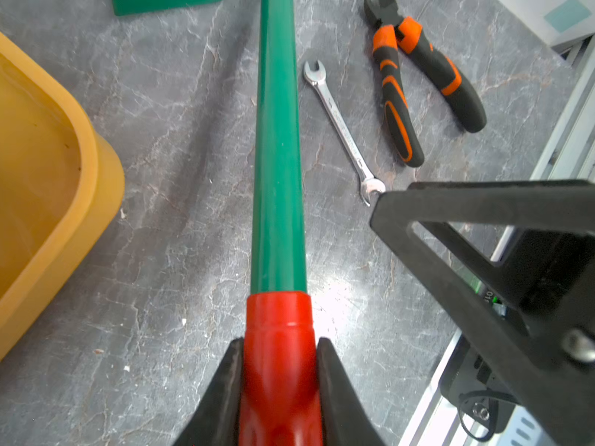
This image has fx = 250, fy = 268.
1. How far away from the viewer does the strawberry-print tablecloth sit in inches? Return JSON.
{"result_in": null}
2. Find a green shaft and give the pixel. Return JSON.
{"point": [278, 154]}
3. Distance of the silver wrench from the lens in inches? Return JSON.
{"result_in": 9.1}
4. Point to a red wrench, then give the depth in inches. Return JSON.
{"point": null, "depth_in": null}
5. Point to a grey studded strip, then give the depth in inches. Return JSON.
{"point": null, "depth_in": null}
